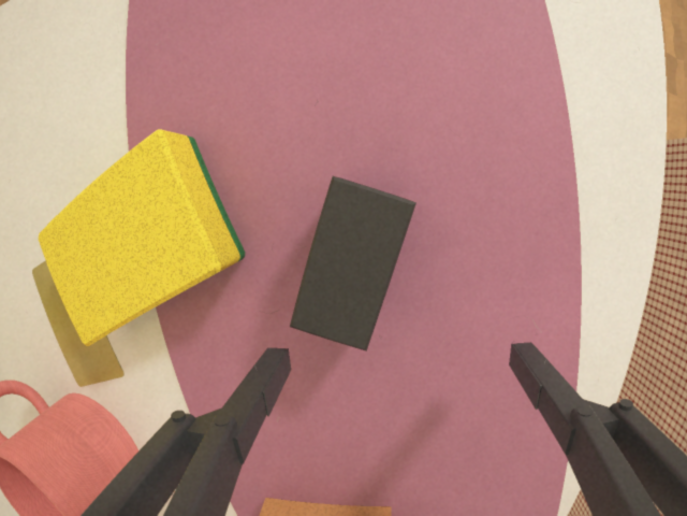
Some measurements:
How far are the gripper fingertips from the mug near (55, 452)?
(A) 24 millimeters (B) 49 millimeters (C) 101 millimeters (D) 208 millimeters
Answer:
D
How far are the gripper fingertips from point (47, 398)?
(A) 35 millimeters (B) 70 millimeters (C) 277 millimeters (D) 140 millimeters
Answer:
C
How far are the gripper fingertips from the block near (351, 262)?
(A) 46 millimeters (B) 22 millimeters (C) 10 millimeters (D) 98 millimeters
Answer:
A
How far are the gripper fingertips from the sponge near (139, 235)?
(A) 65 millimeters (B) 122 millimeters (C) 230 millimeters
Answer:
B
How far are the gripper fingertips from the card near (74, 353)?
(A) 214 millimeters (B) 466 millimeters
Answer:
A
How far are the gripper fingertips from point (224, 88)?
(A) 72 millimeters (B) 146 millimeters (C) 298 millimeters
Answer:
B
